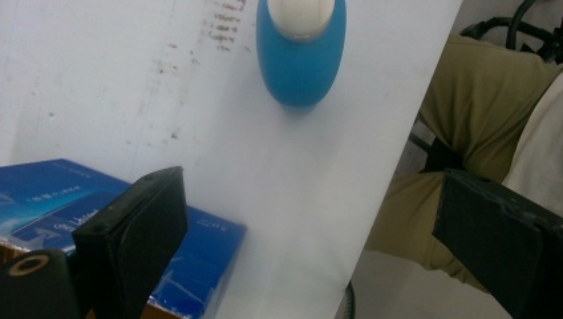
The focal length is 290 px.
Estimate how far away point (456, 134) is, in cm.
48.0
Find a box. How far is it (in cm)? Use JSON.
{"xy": [55, 192], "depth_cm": 26.9}
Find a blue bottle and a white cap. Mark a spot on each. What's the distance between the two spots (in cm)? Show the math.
Blue bottle: pixel (299, 41), depth ≈ 14.7 cm
White cap: pixel (299, 16), depth ≈ 13.7 cm
Difference in the image plane ≈ 0.8 cm
Depth difference = 14.7 − 13.7 = 1.0 cm
Distance = √(difference in the image plane² + depth difference²) = √(0.8² + 1.0²) = 1.3 cm
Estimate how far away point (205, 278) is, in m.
0.234
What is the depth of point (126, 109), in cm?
34.2
